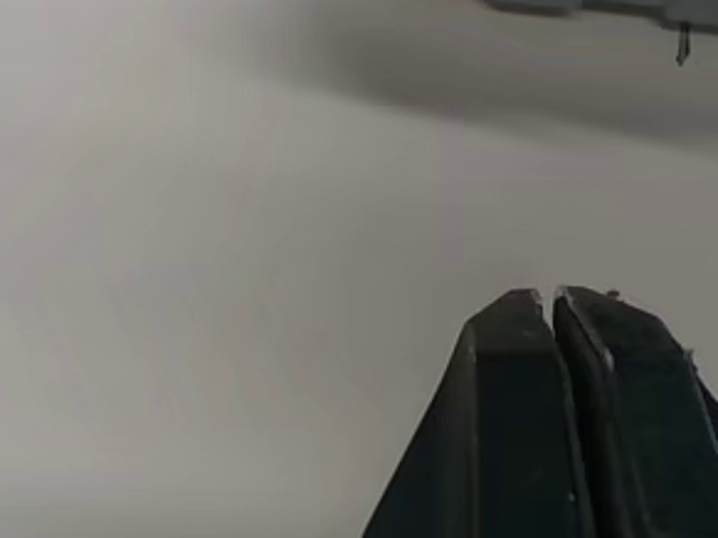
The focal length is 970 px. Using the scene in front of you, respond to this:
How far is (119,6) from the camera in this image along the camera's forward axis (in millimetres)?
128

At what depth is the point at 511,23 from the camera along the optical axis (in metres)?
0.133

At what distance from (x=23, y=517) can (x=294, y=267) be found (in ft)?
0.137

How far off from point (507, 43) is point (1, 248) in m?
0.070

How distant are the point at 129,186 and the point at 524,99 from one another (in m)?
0.053

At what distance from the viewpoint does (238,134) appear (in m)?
0.126

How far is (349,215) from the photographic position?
12.5cm

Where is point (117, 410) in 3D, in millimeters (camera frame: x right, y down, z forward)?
(-28, 16, 118)

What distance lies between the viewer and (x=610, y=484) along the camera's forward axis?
0.063 m

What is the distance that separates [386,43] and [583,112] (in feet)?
0.095

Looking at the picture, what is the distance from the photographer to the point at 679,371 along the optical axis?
0.233 feet

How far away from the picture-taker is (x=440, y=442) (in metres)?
0.073

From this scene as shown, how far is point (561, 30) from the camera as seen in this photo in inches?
5.27

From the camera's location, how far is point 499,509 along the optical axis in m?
0.063

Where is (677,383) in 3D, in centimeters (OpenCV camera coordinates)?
(2.4, 0.8, 7.0)

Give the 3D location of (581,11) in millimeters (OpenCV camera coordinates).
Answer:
(32, -37, 134)

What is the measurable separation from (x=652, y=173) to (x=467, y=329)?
60mm
